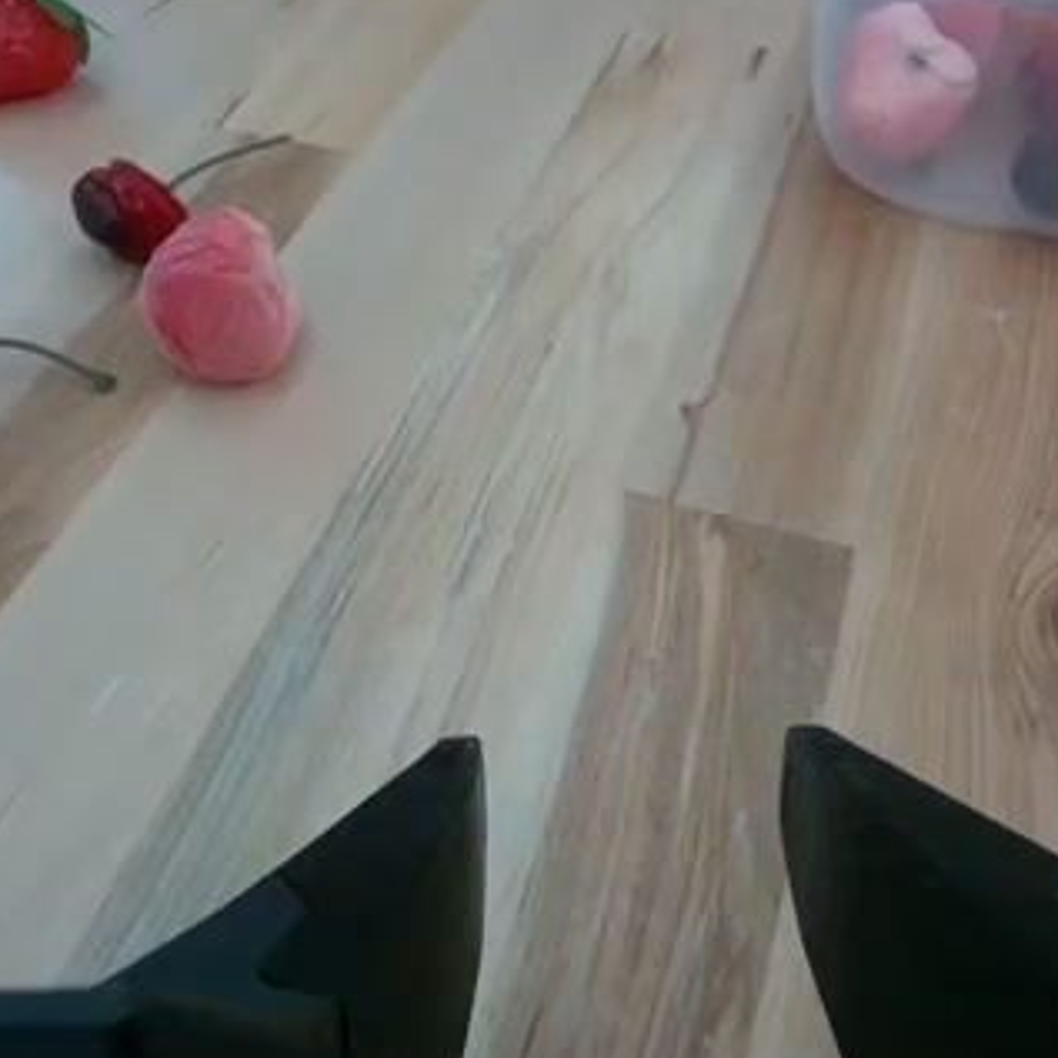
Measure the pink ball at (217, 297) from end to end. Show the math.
Real span ≈ 3.1 cm
Edge pixels: (182, 227), (258, 379)
Span in the image = √((258 − 182)² + (379 − 227)²) = 170 px
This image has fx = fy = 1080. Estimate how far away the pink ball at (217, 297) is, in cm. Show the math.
Depth = focal length × real span / span in the image = 1080 × 3.1 / 170 = 19.7 cm
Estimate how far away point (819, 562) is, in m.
0.182
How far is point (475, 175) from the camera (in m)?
0.252
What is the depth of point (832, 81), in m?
0.227
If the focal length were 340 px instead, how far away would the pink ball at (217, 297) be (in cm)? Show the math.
Depth = focal length × real span / span in the image = 340 × 3.1 / 170 = 6.2 cm
